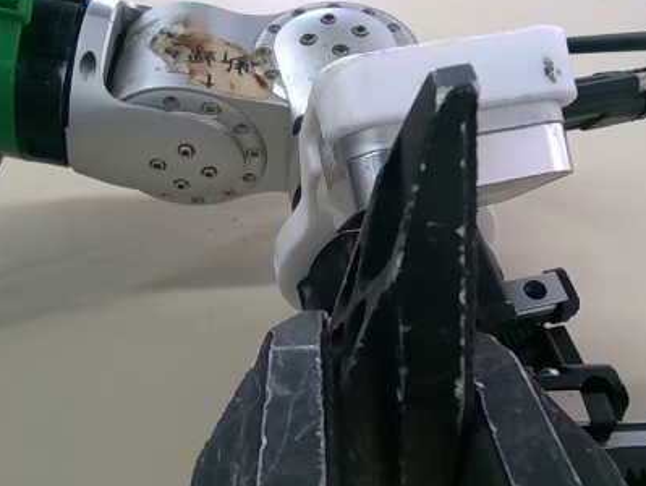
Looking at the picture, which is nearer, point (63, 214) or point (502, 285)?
point (502, 285)

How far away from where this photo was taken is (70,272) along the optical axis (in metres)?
0.246

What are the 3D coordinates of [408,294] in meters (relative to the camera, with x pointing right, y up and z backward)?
(0.009, -0.005, -0.065)

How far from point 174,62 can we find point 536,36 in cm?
11.6

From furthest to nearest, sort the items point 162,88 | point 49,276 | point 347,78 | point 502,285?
point 49,276 > point 162,88 > point 502,285 > point 347,78

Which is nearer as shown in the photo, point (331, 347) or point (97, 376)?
point (331, 347)

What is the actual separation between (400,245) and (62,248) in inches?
8.71

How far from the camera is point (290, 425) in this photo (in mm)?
64

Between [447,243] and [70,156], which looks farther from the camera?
[70,156]

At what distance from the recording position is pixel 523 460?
61 mm

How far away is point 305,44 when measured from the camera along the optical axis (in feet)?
0.650

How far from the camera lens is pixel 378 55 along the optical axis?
124mm

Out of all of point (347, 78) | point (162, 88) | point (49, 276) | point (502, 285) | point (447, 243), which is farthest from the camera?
point (49, 276)

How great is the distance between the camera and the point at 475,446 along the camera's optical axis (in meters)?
0.066

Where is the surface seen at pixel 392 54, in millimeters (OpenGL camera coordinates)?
(14, 36, -124)

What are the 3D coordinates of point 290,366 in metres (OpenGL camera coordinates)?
(-0.004, -0.014, -0.073)

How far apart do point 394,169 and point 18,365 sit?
0.185 metres

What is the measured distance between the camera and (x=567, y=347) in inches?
6.05

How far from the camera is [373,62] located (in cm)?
12.4

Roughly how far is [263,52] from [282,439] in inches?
6.51

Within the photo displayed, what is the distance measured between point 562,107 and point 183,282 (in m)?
0.154

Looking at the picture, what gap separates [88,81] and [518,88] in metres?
0.131

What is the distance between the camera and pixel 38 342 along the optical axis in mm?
221
